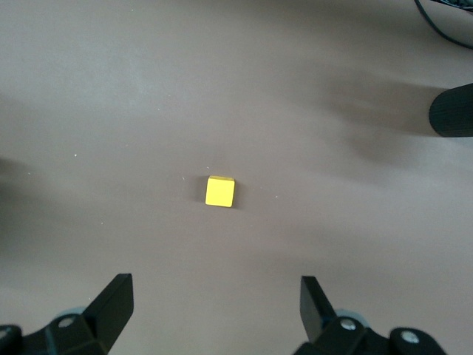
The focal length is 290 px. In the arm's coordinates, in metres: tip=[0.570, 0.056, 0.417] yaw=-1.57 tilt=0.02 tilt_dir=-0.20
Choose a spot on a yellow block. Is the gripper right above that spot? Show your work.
Yellow block: pixel (220, 186)
Spot straight below the gripper: (229, 191)
Error right in the image ≈ -0.017 m
Error up in the image ≈ 0.010 m
Image right, in the arm's axes = (cos(yaw), sin(yaw)) = (cos(-1.57), sin(-1.57)) = (0.001, -1.000)
Image up, in the arm's axes = (-sin(yaw), cos(yaw)) = (1.000, 0.001)
Move = error right × image right + error up × image up = -0.017 × (0.001, -1.000) + 0.010 × (1.000, 0.001) = (0.010, 0.017) m
New position = tip + move = (0.570, 0.056) + (0.010, 0.017) = (0.580, 0.073) m
Distance to move = √(0.010² + 0.017²) = 0.01972 m
Lined up (within 0.02 m)? 0.01972 < 0.02, so yes
